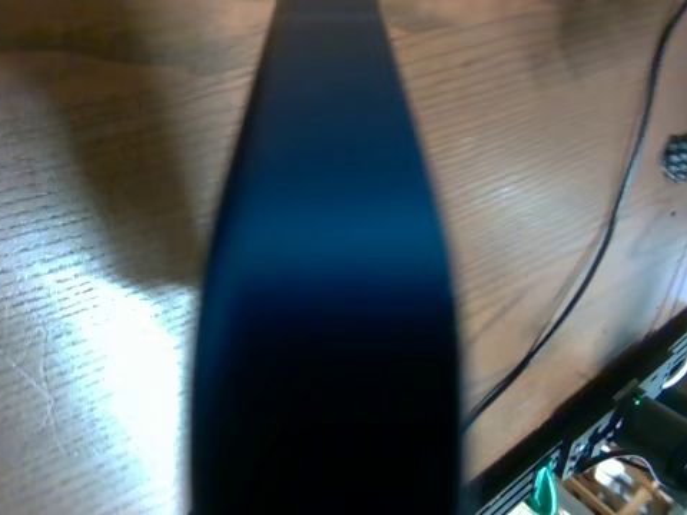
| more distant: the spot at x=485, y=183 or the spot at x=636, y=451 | The spot at x=636, y=451 |
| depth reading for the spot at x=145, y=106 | 140 mm |
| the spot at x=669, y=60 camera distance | 319 mm |
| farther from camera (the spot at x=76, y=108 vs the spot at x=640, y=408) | The spot at x=640, y=408 |
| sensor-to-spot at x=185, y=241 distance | 166 mm |
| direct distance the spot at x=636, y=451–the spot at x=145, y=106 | 556 mm |
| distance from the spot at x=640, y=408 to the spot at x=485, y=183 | 387 mm |
